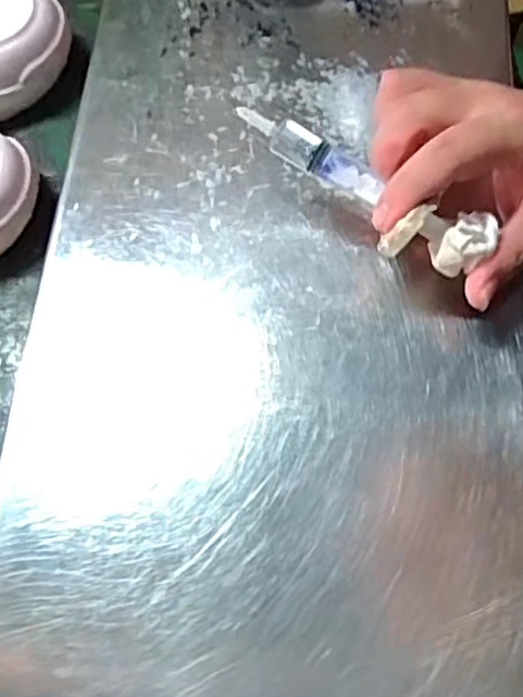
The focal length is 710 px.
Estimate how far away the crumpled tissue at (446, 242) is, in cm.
30.9
